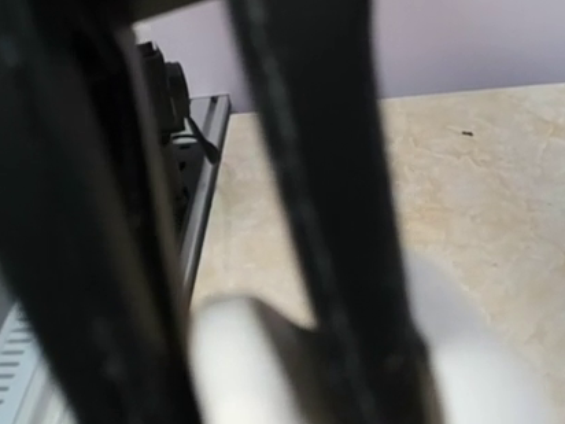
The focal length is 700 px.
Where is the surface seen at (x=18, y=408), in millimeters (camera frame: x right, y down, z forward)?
(-160, 121, 404)

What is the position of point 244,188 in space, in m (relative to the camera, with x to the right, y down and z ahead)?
(-0.032, -0.020, 0.588)

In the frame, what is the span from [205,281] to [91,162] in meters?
0.440

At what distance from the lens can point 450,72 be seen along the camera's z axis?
0.729 meters

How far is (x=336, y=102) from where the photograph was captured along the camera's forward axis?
51 mm

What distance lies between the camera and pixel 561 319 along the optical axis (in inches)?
16.33

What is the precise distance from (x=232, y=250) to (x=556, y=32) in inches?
17.02

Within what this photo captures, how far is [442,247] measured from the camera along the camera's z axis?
48.9 cm

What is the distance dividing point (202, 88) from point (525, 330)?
46.1 cm

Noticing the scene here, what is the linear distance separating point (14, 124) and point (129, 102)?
0.124 ft

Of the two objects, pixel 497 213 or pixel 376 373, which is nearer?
pixel 376 373

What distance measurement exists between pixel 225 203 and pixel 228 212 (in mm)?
14

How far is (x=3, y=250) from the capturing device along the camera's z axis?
5.2 cm

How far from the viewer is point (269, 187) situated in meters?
0.585

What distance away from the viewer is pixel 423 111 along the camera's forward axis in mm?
661

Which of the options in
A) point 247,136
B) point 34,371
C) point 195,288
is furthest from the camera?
point 247,136

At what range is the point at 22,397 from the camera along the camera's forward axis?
0.411m

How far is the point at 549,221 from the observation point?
0.496 metres

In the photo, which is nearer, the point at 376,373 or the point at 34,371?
the point at 376,373

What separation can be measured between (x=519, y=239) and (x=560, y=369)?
0.405ft

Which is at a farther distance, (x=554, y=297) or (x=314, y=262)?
(x=554, y=297)

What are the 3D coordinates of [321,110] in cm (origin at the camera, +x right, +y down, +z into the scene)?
(0.3, -0.7, 5.1)

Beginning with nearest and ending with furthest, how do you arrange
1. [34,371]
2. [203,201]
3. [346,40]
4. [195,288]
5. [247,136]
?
[346,40]
[34,371]
[195,288]
[203,201]
[247,136]
